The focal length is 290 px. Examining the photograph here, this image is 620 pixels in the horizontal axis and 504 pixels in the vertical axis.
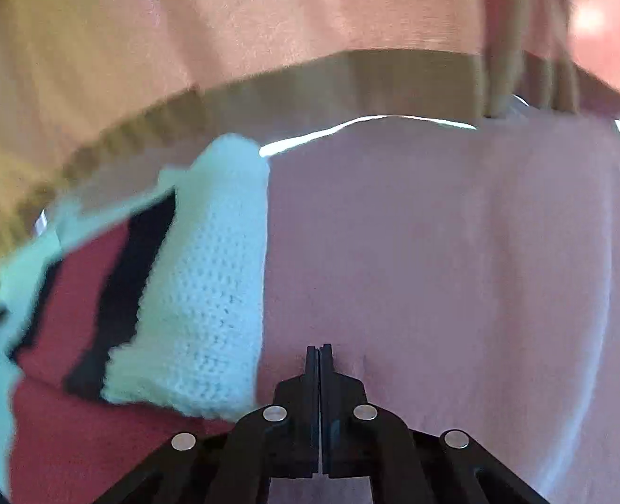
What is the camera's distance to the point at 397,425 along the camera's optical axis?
6.6cm

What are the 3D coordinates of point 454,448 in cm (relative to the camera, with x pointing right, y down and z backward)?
(3.7, 5.0, -5.5)

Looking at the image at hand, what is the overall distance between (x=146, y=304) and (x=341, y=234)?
0.115 meters

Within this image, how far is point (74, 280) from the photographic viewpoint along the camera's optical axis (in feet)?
0.640

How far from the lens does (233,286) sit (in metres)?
0.131

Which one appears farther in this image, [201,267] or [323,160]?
[323,160]

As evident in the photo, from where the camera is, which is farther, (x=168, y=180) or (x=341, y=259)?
(x=168, y=180)

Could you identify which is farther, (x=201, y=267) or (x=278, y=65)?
(x=278, y=65)

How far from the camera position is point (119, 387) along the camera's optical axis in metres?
0.104

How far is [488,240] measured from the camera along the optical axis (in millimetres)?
148

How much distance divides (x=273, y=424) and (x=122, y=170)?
0.395 m

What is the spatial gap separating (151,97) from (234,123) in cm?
14.7

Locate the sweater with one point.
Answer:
[209,296]

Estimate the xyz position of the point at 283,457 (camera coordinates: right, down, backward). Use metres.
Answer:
(-0.008, 0.054, -0.062)

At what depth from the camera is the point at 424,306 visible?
5.14 inches

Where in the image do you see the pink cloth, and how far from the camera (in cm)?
(459, 273), 13.8 cm

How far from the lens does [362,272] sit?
0.150 meters

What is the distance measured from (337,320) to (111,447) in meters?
0.141

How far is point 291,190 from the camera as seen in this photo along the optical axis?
0.205 meters
